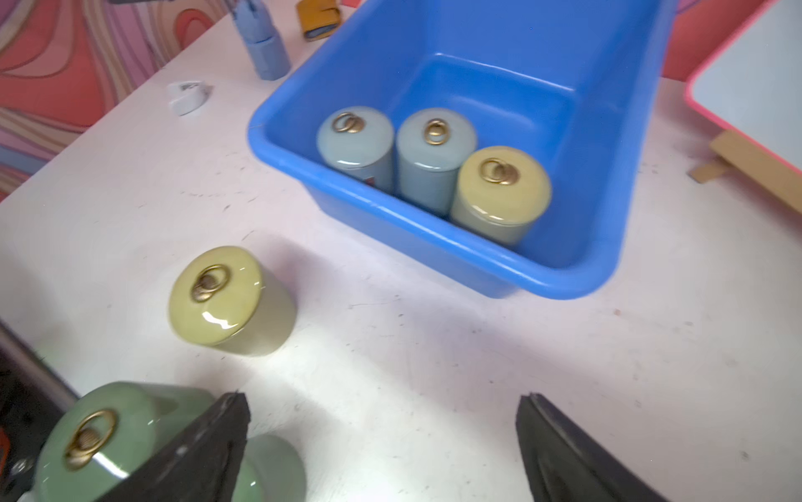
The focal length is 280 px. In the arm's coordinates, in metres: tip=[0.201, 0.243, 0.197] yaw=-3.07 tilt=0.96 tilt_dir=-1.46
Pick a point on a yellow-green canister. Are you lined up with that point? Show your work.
Yellow-green canister: pixel (218, 295)
Spot straight below the gripper: (401, 413)
Error right in the picture ≈ -0.138 m
Error up in the picture ≈ 0.073 m
Picture right, in the arm's axes = (cos(yaw), sin(yaw)) = (cos(-3.07), sin(-3.07)) = (-0.997, -0.072)
Picture up, in the arm's axes = (-sin(yaw), cos(yaw)) = (0.072, -0.997)
Move = error right × picture right + error up × picture up = -0.138 × (-0.997, -0.072) + 0.073 × (0.072, -0.997) = (0.143, -0.063) m
Target = tip + move = (0.201, 0.243) + (0.143, -0.063) = (0.344, 0.180) m
Length of the move = √(0.143² + (-0.063)²) = 0.156 m
Lined up (within 0.02 m)? 0.156 ≥ 0.02, so no
